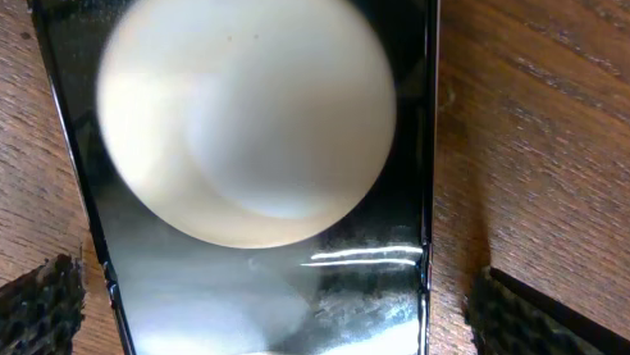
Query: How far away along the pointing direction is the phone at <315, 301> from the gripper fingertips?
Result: The approach-axis offset between the TCP and the phone at <315, 301> is 6 mm.
